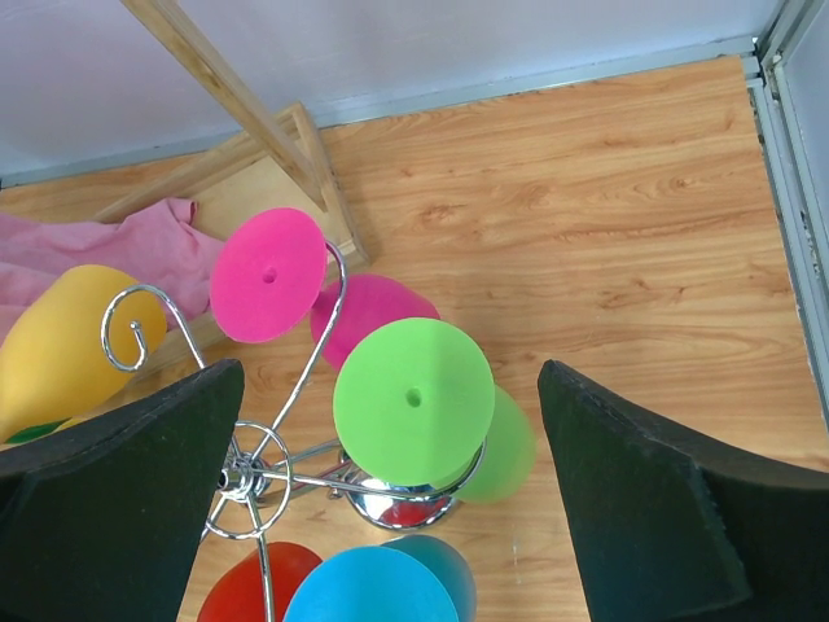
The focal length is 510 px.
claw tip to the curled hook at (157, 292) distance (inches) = 7.5
